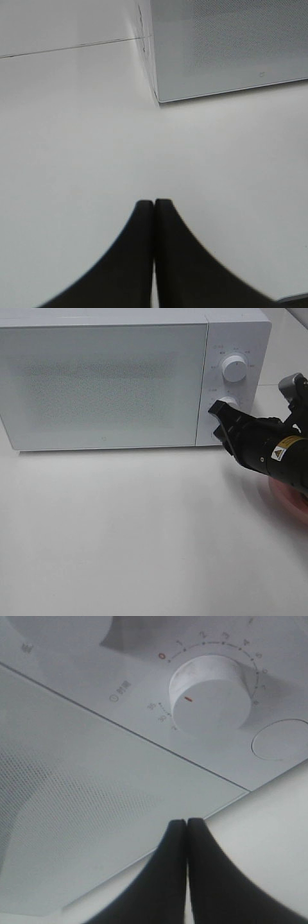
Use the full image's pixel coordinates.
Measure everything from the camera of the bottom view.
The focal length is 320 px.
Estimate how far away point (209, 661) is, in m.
0.138
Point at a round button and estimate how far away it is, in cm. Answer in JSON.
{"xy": [283, 740], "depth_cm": 18.8}
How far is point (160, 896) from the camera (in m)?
0.070
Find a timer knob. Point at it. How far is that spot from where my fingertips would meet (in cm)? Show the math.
Where the fingertips would meet: pixel (182, 841), depth ≈ 12.0 cm
Timer knob: pixel (209, 693), depth ≈ 13.6 cm
Ahead = object depth − fingertip depth = 13.6 − 12.0 = 1.6 cm
Right of the fingertips ≈ 1.2 cm
Down from the fingertips ≈ -5.9 cm
Straight-line distance = √(ahead² + right² + down²) = √(1.6² + 1.2² + (-5.9)²) = 6.2 cm
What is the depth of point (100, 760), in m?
0.190
